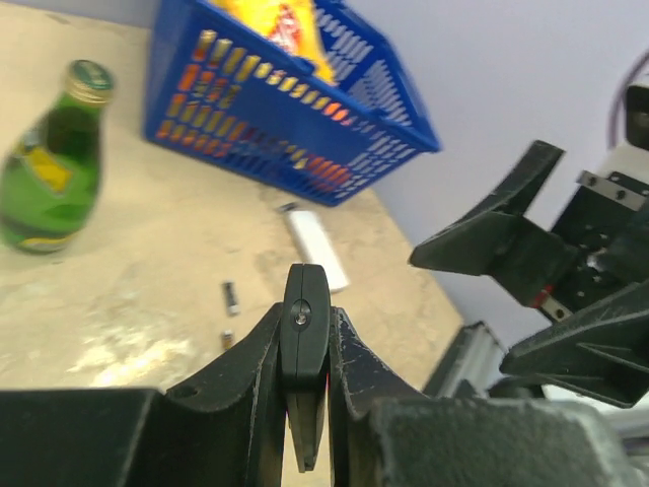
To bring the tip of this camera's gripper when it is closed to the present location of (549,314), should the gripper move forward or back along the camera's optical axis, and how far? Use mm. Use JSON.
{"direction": "forward", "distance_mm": 110}

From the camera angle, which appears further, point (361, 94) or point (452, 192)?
point (452, 192)

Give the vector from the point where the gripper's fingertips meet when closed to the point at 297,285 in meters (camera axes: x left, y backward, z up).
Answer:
(0.001, 0.037, 0.014)

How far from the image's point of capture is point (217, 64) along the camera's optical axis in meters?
0.410

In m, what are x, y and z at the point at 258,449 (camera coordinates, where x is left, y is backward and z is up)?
(0.014, -0.073, -0.038)

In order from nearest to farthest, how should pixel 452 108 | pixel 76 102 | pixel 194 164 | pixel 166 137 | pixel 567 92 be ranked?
1. pixel 76 102
2. pixel 166 137
3. pixel 194 164
4. pixel 567 92
5. pixel 452 108

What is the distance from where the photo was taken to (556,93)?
2.086ft

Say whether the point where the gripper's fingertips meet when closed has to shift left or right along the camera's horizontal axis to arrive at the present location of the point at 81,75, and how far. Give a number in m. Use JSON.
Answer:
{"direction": "left", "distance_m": 0.145}

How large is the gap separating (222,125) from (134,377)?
303mm

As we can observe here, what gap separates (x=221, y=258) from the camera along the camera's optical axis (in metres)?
0.478

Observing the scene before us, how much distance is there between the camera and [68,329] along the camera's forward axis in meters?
0.332

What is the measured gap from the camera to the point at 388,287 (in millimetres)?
681

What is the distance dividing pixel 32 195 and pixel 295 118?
295 mm

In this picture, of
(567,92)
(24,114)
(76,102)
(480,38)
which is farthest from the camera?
(480,38)

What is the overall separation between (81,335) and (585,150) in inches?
28.89

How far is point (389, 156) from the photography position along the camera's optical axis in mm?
582

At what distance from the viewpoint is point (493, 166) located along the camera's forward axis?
0.718 m

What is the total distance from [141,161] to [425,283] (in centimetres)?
53.8

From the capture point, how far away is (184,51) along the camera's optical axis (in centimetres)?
39.3

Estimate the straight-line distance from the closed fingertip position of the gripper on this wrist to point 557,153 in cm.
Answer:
21.0

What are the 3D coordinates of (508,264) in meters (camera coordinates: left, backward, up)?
(-0.128, -0.283, -0.013)

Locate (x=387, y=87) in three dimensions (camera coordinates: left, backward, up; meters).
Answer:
(-0.098, -0.677, 0.273)

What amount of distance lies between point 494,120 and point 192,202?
533 mm

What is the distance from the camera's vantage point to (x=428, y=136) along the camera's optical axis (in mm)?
593

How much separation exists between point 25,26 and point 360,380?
60.4 cm

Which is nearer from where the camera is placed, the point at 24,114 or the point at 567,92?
the point at 24,114

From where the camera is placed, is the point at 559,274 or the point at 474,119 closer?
the point at 559,274
